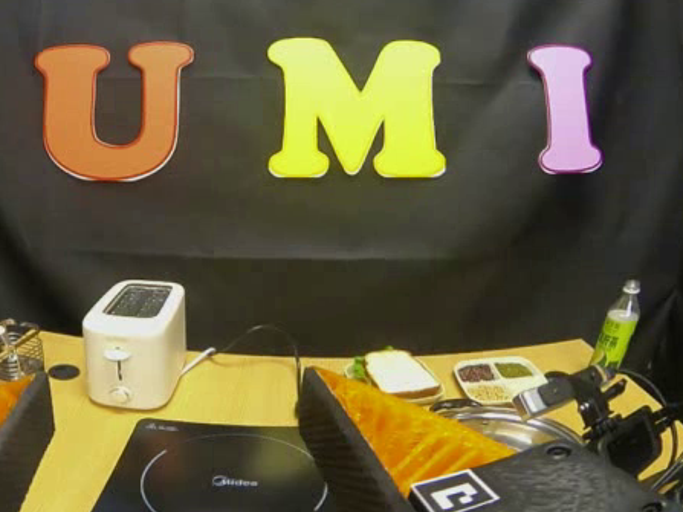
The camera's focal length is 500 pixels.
[request] Estimate depth: pixel x=336, y=419.
A: 128 mm
B: 181 mm
[reply] A
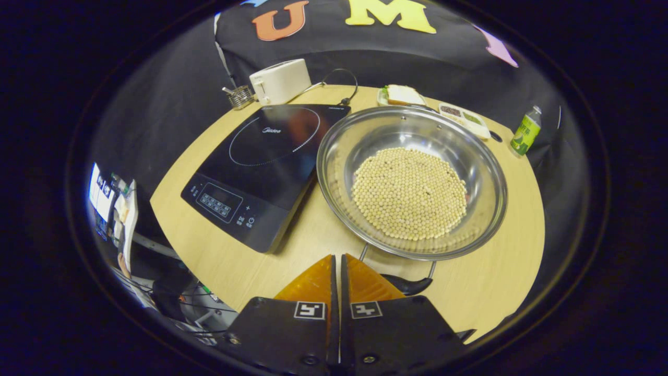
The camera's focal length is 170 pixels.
[request] Estimate depth: pixel x=298, y=230.
A: 164 mm
B: 524 mm
C: 241 mm
D: 355 mm
[reply] C
